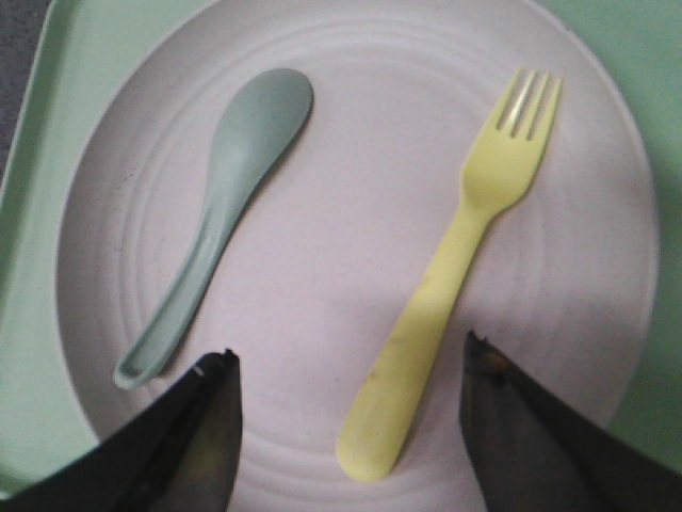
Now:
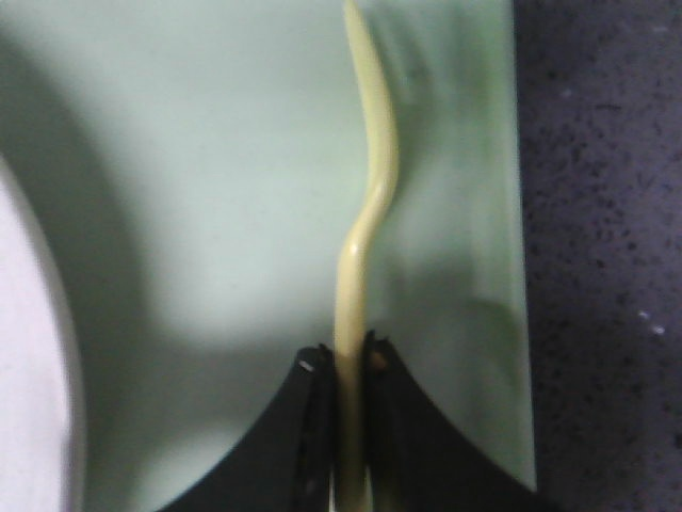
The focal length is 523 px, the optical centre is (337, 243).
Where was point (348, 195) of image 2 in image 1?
out of view
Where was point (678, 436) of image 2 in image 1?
out of view
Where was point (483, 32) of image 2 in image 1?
out of view
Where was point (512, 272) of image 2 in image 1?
out of view
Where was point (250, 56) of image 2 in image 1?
out of view
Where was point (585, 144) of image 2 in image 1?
out of view
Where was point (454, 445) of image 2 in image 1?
on the gripper
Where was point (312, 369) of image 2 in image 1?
on the gripper
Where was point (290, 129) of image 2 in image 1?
out of view
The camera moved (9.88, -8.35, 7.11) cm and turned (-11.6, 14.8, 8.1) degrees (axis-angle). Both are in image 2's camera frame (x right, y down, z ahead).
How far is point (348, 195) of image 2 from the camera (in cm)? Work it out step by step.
Same point in image 1: out of view, so can't triangulate
Estimated depth ≈ 13.0 cm
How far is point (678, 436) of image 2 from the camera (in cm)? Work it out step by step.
Same point in image 1: out of view, so can't triangulate
Estimated depth ≈ 12.9 cm
